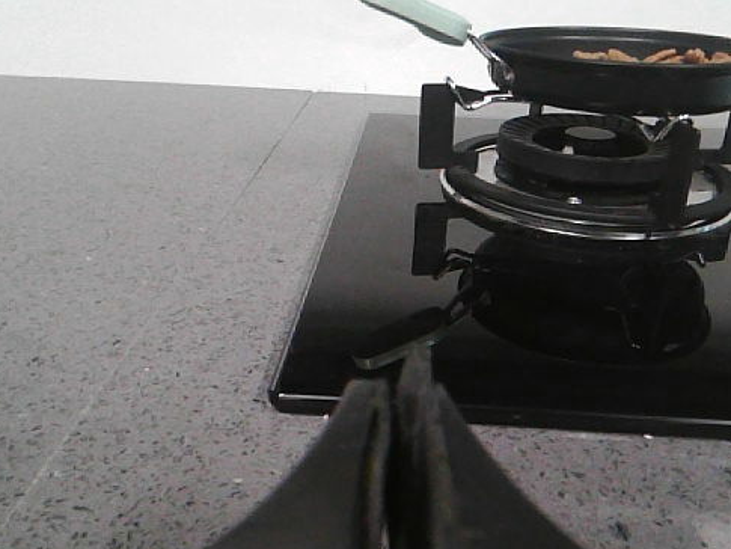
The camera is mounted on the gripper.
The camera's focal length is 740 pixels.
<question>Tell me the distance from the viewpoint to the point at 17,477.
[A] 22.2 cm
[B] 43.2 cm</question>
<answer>A</answer>
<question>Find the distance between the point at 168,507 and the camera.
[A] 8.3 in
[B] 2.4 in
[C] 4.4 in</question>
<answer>A</answer>
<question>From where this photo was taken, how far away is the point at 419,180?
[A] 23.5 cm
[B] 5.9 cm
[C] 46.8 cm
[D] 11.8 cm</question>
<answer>C</answer>
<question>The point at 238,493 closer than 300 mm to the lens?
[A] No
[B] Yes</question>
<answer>B</answer>
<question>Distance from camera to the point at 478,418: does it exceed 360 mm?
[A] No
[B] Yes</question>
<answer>A</answer>
